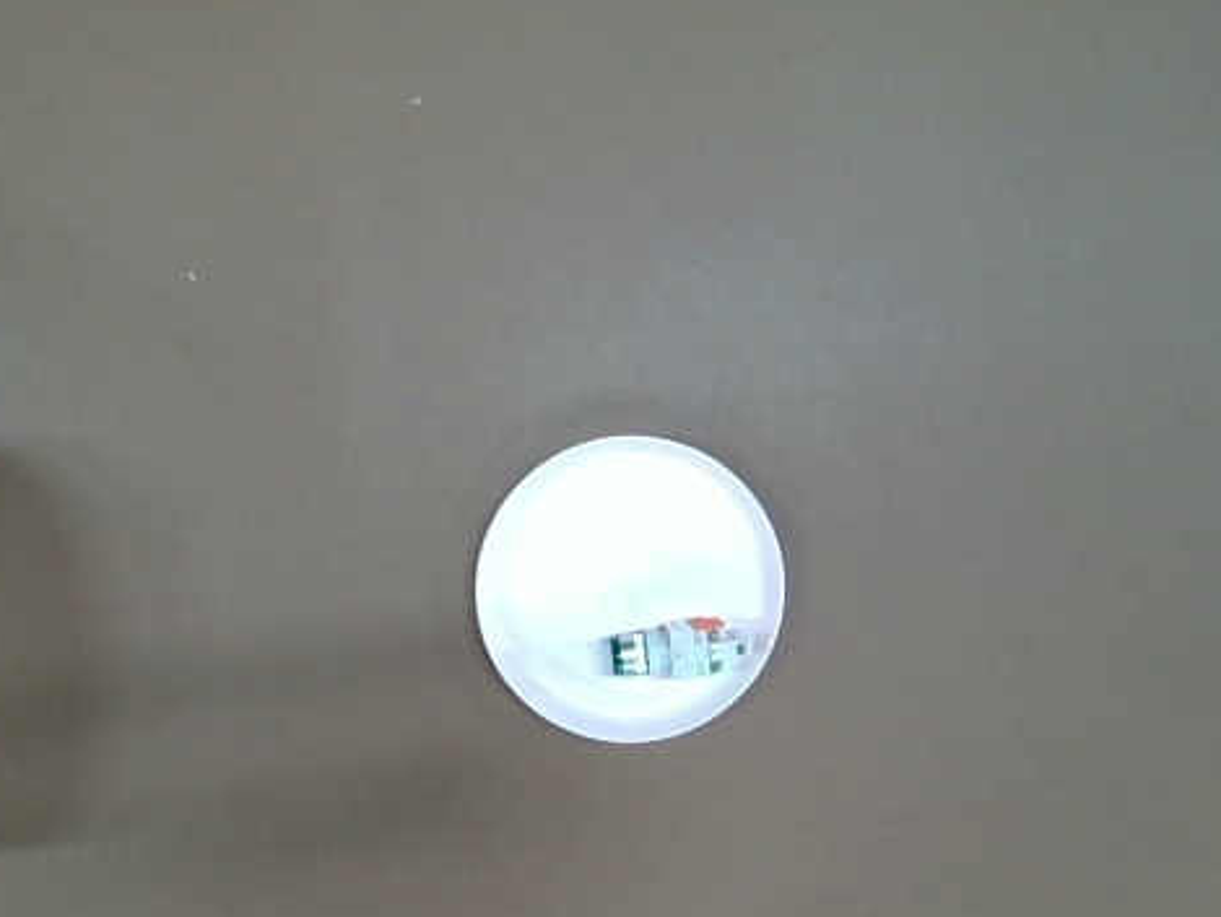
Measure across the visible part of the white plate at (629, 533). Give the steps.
Physical size ≈ 18.5 cm
Edges: (476, 589), (783, 589)
Apparent size = 783 − 476 = 307 px
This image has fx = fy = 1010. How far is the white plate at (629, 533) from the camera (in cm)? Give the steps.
Distance = focal length × physical size / apparent size = 1010 × 18.5 / 307 = 60.9 cm
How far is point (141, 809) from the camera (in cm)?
63.3
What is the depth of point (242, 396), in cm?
60.4
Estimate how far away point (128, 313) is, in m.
0.598
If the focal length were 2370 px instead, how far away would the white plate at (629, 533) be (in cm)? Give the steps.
Distance = focal length × physical size / apparent size = 2370 × 18.5 / 307 = 142.8 cm
